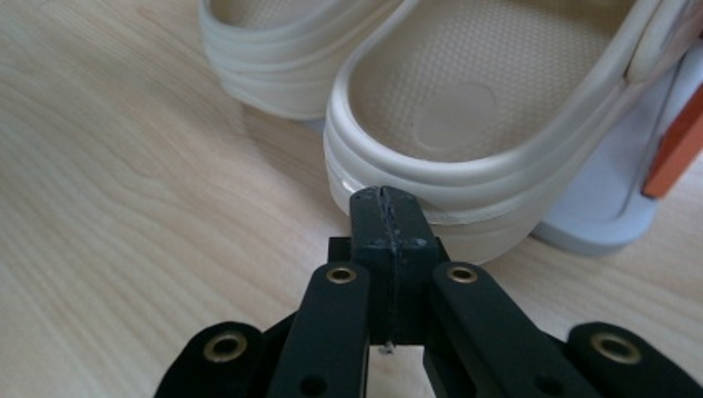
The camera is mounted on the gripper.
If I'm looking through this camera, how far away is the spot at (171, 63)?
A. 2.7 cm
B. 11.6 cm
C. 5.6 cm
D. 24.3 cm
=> D. 24.3 cm
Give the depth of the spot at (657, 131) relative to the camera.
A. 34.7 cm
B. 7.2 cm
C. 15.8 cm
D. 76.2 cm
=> C. 15.8 cm
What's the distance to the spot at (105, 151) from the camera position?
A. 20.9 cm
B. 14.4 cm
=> A. 20.9 cm
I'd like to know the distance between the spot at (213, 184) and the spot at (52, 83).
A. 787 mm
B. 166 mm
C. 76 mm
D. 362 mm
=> B. 166 mm
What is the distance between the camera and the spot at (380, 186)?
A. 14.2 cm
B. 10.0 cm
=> B. 10.0 cm
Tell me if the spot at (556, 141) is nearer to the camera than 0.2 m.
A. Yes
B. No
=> A. Yes
